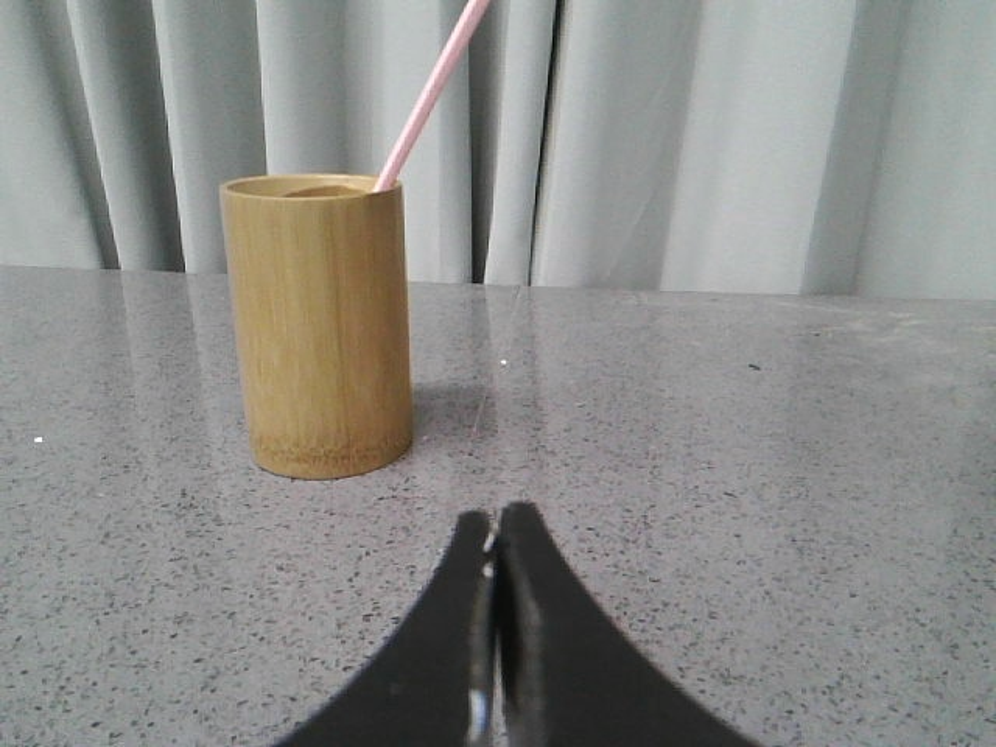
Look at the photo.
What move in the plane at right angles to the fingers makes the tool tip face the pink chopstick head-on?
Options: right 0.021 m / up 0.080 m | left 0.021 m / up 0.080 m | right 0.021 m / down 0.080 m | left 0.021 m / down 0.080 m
left 0.021 m / up 0.080 m
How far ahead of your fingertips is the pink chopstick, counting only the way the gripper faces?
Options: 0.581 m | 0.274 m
0.274 m
